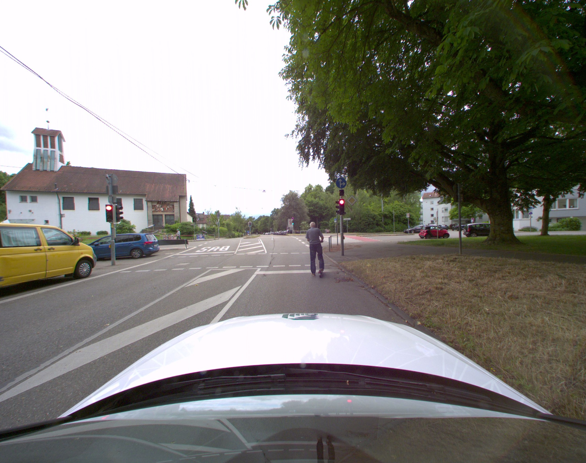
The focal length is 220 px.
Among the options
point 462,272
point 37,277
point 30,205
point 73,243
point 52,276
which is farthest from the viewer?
point 30,205

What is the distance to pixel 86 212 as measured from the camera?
38631 millimetres

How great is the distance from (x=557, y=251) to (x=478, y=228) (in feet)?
57.9

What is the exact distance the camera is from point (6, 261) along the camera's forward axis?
222 inches

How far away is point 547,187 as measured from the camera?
41.4ft

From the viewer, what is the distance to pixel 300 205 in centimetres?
5414

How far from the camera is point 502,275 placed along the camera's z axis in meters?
4.89

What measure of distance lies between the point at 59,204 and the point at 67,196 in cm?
167

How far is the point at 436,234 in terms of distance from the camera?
24.5 meters

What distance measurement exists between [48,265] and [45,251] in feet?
1.39

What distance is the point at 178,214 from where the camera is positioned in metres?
45.0

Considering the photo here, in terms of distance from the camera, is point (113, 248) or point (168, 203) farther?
point (168, 203)

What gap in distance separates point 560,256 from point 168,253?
825 inches

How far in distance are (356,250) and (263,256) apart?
5.86 meters

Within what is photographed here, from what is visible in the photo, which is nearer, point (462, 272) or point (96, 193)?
point (462, 272)

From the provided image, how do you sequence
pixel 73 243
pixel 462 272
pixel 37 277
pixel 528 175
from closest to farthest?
pixel 462 272 → pixel 37 277 → pixel 73 243 → pixel 528 175

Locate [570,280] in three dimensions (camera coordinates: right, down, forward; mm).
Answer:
(5059, 926, 4061)

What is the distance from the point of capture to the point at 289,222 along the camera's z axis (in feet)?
176

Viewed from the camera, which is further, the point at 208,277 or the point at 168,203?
the point at 168,203

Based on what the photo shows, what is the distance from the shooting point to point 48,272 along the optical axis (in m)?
6.72

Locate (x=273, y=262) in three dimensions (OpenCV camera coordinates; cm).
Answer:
(-114, 151, 1055)

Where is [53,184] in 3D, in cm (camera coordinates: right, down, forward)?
(-4161, -769, 3749)

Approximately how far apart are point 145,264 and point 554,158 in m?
19.5
